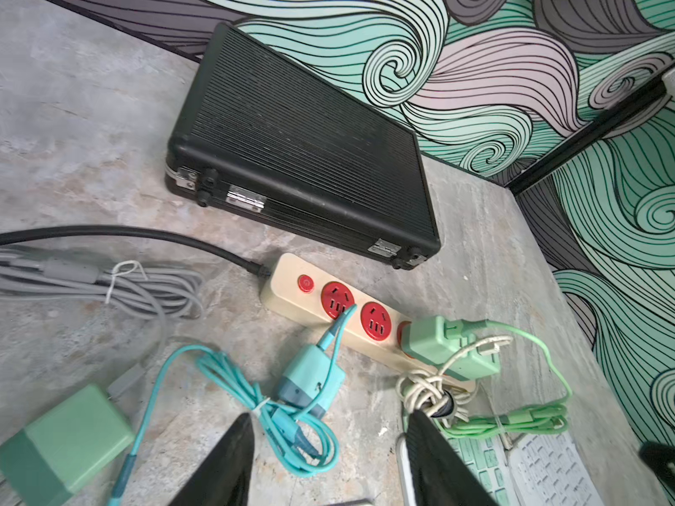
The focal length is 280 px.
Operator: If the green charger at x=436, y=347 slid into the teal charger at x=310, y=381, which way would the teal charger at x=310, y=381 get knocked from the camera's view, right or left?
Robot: Left
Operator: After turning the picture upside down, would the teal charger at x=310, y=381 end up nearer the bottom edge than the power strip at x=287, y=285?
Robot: No
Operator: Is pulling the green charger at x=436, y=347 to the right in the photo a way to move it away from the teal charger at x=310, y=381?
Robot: Yes
